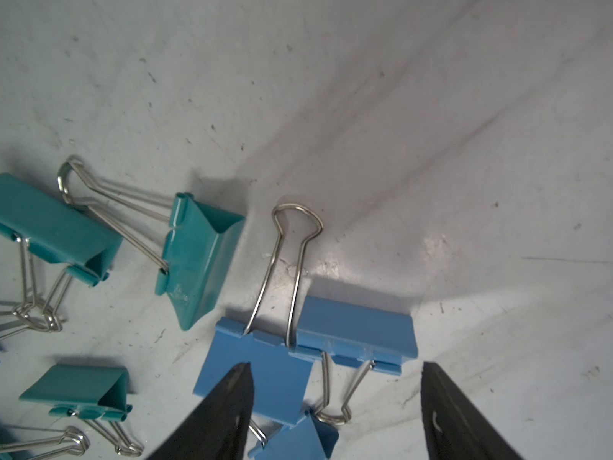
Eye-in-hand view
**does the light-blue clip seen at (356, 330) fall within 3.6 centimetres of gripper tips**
Yes.

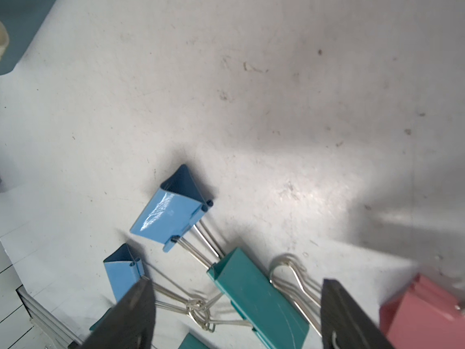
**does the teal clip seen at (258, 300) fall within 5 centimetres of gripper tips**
Yes.

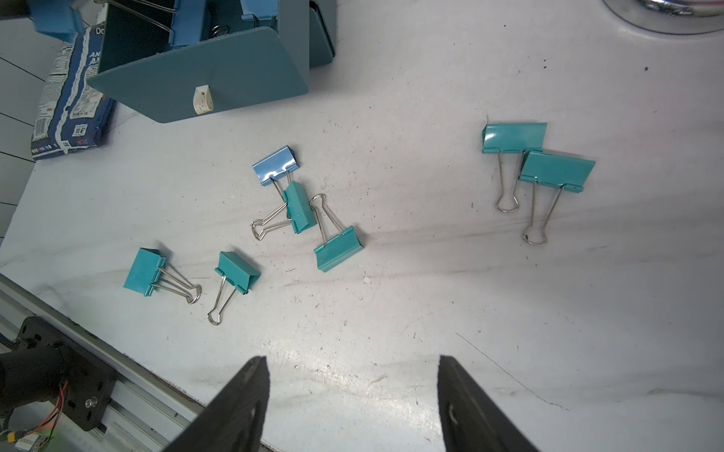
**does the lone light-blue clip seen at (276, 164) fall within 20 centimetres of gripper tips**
No.

